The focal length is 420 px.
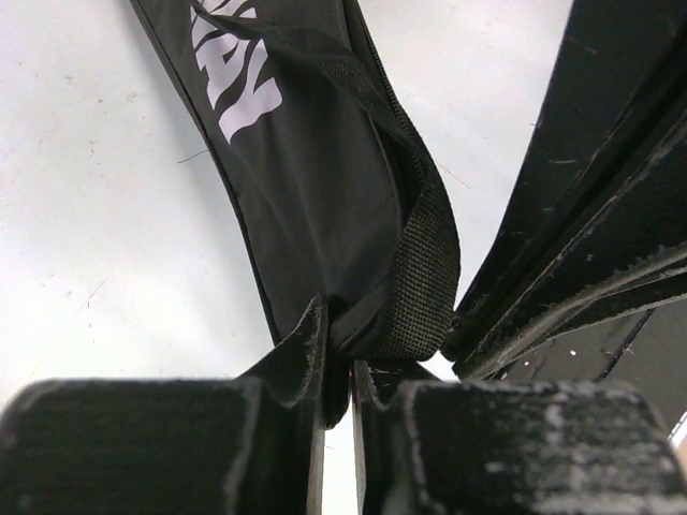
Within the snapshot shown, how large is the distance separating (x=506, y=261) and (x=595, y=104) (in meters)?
0.04

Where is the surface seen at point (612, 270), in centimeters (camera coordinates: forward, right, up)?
(7.9, 5.0, -0.2)

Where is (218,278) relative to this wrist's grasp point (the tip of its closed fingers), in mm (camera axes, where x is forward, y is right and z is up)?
(233, -116, 2)

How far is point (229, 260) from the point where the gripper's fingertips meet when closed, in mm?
259

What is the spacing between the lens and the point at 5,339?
0.39 metres

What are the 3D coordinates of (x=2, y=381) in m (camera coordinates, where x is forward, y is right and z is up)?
(0.384, -0.319, -0.112)

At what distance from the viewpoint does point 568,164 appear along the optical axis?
0.256 ft

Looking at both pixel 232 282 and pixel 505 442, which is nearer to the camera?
pixel 505 442

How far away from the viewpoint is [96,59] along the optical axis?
44.7 centimetres

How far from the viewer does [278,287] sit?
36.2 cm

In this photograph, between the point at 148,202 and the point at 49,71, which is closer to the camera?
the point at 148,202

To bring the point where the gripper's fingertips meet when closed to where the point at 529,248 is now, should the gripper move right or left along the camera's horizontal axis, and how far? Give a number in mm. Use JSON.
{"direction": "right", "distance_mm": 41}

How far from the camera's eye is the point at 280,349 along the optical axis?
10.0cm

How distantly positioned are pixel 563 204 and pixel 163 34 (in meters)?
0.47

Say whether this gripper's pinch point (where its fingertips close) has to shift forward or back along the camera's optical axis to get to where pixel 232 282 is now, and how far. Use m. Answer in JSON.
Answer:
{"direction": "forward", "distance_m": 0.231}

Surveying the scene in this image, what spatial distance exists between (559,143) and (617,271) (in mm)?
26

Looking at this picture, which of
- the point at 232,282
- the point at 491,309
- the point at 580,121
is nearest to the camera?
the point at 580,121

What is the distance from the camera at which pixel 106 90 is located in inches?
17.22

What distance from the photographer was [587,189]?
7.7 centimetres

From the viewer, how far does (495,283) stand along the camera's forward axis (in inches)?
3.90

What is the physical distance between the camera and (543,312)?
93 mm

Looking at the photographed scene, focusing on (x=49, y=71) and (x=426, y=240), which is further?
(x=49, y=71)

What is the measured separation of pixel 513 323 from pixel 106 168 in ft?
1.44

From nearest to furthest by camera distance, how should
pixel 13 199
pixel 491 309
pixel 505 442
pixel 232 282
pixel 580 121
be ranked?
pixel 505 442
pixel 580 121
pixel 491 309
pixel 232 282
pixel 13 199

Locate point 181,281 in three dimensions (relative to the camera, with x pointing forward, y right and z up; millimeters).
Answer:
(386, -152, -19)

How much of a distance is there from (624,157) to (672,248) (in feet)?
0.06

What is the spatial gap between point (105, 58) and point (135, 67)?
0.04 meters
